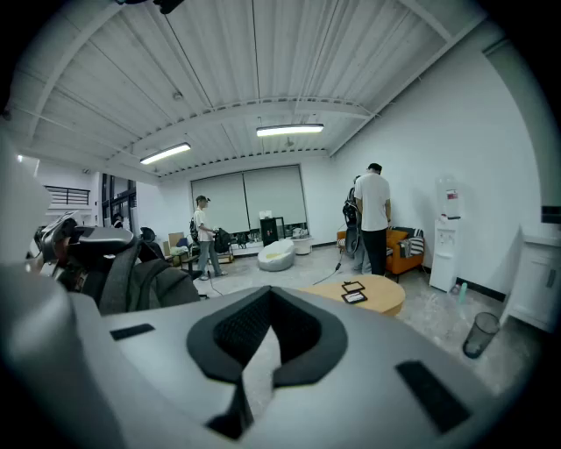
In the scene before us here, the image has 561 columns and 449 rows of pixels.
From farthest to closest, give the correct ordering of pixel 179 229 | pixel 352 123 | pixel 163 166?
pixel 179 229, pixel 163 166, pixel 352 123

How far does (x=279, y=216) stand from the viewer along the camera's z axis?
3.68 m

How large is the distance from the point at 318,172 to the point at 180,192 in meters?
4.05

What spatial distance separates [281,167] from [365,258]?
307.7 centimetres

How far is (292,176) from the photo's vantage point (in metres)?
3.65

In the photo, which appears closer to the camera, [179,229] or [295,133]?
[295,133]

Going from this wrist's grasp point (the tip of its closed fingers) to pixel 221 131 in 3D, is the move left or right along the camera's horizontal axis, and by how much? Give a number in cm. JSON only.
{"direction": "left", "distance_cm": 98.6}

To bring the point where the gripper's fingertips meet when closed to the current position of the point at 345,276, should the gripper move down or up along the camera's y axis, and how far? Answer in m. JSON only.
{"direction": "down", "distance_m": 0.743}

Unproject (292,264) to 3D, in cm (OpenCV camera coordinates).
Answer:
(34.4, 80.3, 255.1)

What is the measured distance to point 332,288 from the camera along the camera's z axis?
0.89m

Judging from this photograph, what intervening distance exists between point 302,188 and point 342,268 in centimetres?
240.9

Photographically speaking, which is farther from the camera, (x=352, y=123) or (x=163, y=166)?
(x=163, y=166)

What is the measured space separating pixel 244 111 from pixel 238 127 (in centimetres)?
56.1

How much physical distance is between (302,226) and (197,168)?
11.375 ft

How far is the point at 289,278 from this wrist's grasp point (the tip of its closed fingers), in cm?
211.3

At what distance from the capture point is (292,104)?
1.56 metres

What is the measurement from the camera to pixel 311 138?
2718 millimetres

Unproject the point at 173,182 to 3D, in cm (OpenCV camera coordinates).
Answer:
(-303.5, -124.0, 332.8)

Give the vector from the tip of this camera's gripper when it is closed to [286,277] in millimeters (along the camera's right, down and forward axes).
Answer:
(192, 830, 1981)

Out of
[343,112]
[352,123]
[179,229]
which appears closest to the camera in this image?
[343,112]

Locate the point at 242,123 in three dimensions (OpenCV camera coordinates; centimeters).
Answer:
(-56.6, -175.3, 194.3)

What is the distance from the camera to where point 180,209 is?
3.39 metres

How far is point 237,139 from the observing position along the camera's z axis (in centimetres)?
244.2

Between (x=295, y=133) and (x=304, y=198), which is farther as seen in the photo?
(x=304, y=198)

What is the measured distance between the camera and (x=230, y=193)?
3592 mm

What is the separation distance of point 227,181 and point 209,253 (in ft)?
7.10

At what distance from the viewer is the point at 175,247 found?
3057mm
